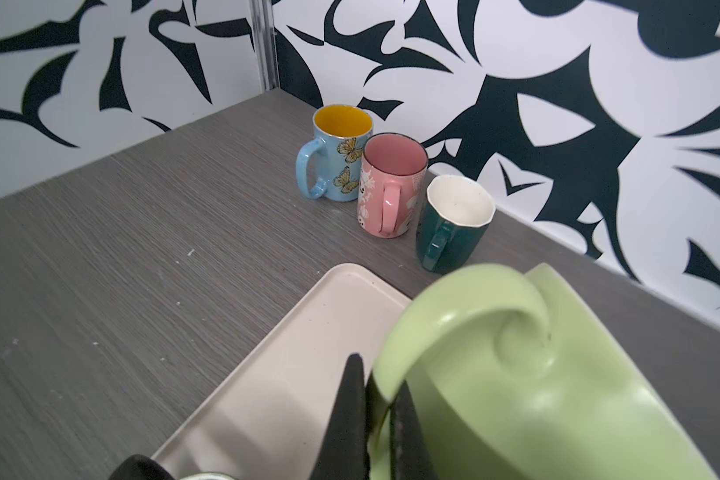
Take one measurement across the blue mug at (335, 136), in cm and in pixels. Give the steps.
Actual span ≈ 13.1 cm
Edges: (323, 195), (343, 105)
Span in pixels = √((343 − 323)² + (195 − 105)²) = 92 px
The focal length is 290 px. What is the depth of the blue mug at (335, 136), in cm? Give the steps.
Distance from the camera = focal length × actual span / span in pixels = 290 × 13.1 / 92 = 41.3 cm
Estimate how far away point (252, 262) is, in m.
0.383
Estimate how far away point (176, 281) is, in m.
0.350
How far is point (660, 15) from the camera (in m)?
0.338
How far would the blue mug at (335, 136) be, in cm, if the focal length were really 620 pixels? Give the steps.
Distance from the camera = focal length × actual span / span in pixels = 620 × 13.1 / 92 = 88.3 cm
